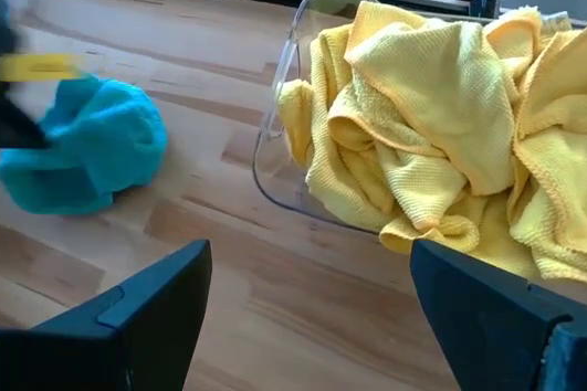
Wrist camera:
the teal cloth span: 0.145 m.
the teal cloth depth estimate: 0.293 m.
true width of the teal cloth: 0.093 m.
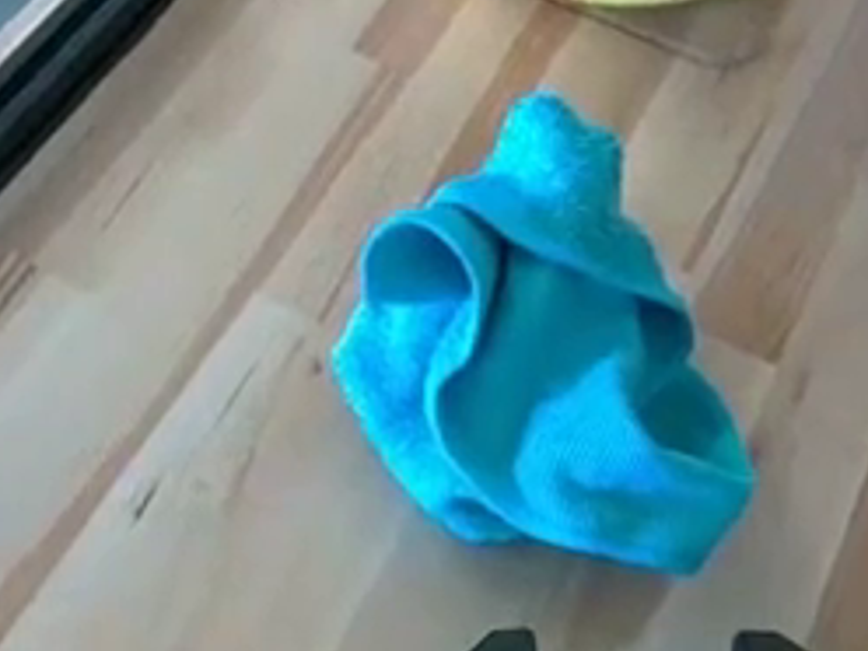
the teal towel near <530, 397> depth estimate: 0.339 m.
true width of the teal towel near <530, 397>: 0.109 m.
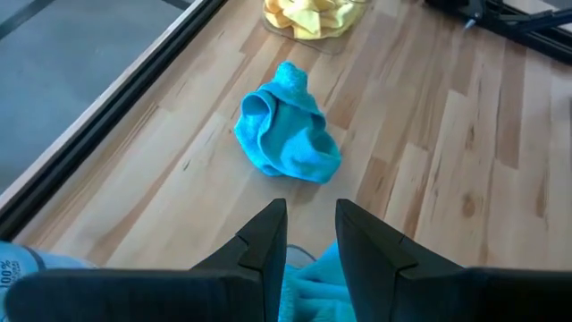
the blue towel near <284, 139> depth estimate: 0.341 m.
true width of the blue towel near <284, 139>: 0.110 m.
